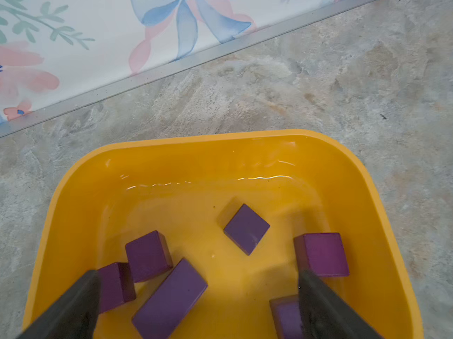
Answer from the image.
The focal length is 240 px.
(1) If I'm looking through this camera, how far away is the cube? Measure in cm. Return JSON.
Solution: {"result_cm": 20.8}
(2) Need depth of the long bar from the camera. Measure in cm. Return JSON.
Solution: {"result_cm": 18.5}
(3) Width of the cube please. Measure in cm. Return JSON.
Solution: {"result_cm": 3.0}
